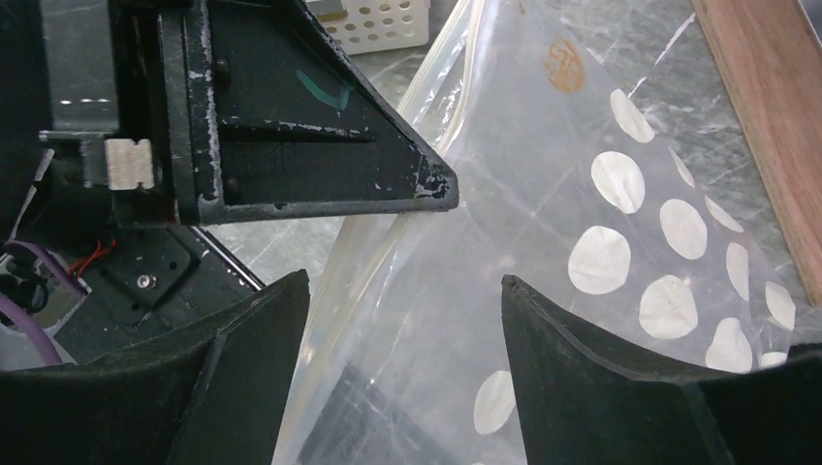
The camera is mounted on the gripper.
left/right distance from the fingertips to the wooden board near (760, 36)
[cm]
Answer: Right: 26.6 cm
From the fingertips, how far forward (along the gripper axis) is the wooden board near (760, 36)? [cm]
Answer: 23.7 cm
